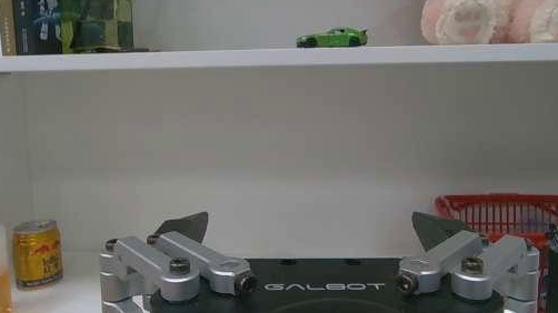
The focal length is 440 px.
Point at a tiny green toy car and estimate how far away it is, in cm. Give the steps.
Position in the image: (331, 37)
Edge pixels: (297, 38), (367, 37)
Size in pixels = √((367 - 297)² + (38 - 37)²) = 70 px
Real size ≈ 8.1 cm
Distance from the camera = focal length × real size / size in pixels = 440 × 8.1 / 70 = 50.9 cm
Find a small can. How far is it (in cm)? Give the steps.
Position in the image: (38, 253)
Edge pixels: (34, 221), (39, 285)
Size in pixels = √((39 - 34)² + (285 - 221)²) = 64 px
Real size ≈ 9.6 cm
Distance from the camera = focal length × real size / size in pixels = 440 × 9.6 / 64 = 66.0 cm
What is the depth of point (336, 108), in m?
0.72
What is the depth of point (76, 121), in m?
0.77
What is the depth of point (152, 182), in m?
0.77
